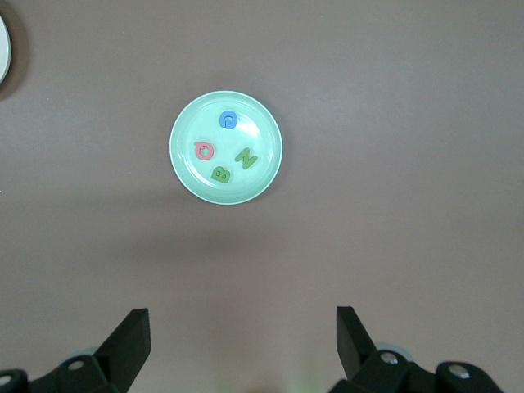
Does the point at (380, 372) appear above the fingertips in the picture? No
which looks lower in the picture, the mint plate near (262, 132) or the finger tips The finger tips
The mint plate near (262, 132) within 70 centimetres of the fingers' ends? Yes
